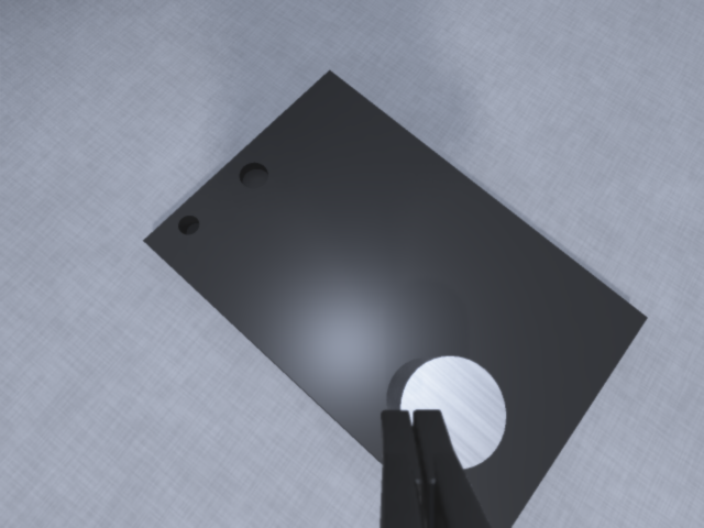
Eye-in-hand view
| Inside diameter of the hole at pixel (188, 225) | 0.009 meters |
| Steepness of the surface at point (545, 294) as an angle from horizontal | 0° |
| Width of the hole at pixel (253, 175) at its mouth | 0.013 meters |
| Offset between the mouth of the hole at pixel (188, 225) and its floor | 0.010 meters |
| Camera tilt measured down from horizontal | 75° |
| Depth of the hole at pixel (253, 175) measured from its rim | 0.007 meters |
